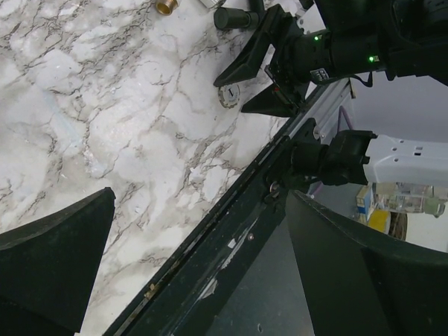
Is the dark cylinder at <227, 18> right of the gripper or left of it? right
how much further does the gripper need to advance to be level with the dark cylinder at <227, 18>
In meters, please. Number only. 0.311
